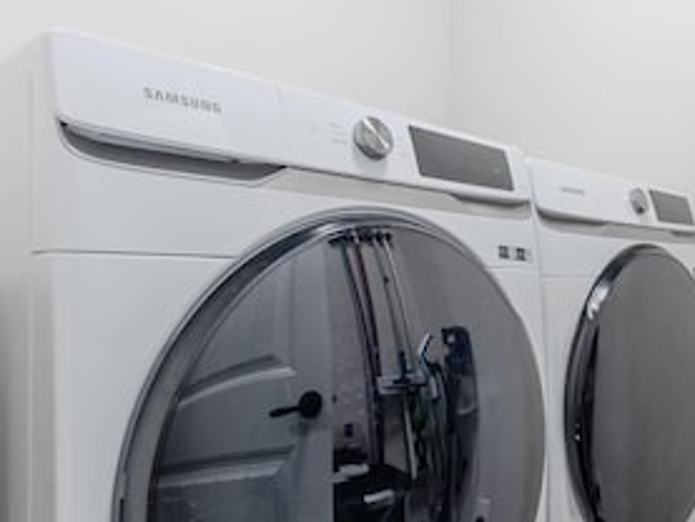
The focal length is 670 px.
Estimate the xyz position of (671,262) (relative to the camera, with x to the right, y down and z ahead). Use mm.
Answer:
(667, 3, 1271)

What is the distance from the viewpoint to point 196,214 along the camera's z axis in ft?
2.31

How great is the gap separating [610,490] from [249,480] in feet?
2.18

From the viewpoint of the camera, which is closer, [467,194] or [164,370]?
[164,370]

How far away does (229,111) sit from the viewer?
29.1 inches

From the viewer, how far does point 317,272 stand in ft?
2.50

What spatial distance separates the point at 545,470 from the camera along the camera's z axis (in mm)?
978

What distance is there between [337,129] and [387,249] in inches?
6.1

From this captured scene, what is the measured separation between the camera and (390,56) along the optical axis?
2009mm

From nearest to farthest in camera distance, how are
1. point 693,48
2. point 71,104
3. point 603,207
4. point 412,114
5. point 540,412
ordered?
point 71,104, point 540,412, point 603,207, point 693,48, point 412,114

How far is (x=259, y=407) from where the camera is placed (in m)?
0.72

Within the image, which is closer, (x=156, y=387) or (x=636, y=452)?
(x=156, y=387)

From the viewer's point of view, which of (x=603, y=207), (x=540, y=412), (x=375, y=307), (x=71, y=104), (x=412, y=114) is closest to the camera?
(x=71, y=104)

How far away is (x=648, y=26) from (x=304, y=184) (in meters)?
1.29

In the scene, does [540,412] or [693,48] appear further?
[693,48]

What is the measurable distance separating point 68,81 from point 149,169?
3.9 inches

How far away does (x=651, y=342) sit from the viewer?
1.18 metres

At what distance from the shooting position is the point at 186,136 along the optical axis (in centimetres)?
70

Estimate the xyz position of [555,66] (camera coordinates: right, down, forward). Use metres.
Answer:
(0.61, -0.56, 1.84)

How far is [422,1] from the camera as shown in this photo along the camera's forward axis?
6.88 feet

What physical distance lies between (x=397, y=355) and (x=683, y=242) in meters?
0.90

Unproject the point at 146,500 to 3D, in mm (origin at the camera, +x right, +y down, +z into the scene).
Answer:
(-169, 215, 675)
